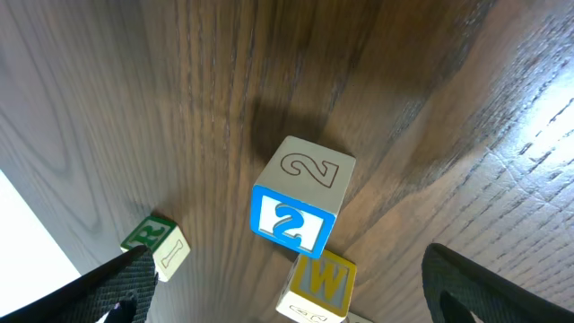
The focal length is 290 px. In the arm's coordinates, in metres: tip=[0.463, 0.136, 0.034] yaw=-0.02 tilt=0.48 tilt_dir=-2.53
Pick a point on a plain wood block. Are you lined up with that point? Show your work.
Plain wood block: pixel (300, 187)
Going straight down, the gripper lands at: (298, 235)
Gap right in the image ~ -0.002 m
Gap up in the image ~ 0.019 m
Image right, in the arm's axes = (cos(yaw), sin(yaw)) = (cos(-0.02), sin(-0.02)) = (1.000, -0.020)
Image up, in the arm's axes = (-sin(yaw), cos(yaw)) = (0.020, 1.000)
Move = gap right * image right + gap up * image up = -0.002 * (1.000, -0.020) + 0.019 * (0.020, 1.000) = (-0.002, 0.019) m
New position = tip + move = (0.463, 0.136) + (-0.002, 0.019) = (0.461, 0.155) m
Length of the move = sqrt((-0.002)**2 + 0.019**2) = 0.019 m
Lined up (within 0.02 m)? 0.019 < 0.02, so yes
